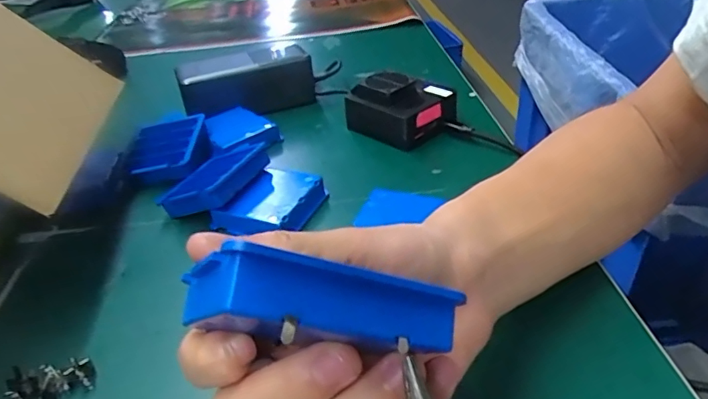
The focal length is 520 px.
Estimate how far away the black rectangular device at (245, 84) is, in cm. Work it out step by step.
Edges: (181, 96), (313, 72)
Actual span ≈ 13.6 cm
Span in the image = √((313 − 181)² + (96 − 72)²) = 134 px
Depth = focal length × actual span / span in the image = 520 × 13.6 / 134 = 52.8 cm
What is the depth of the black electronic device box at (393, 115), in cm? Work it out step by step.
Edges: (350, 89), (456, 121)
Actual span ≈ 10.1 cm
Span in the image = √((456 − 350)² + (121 − 89)²) = 111 px
Depth = focal length × actual span / span in the image = 520 × 10.1 / 111 = 47.3 cm
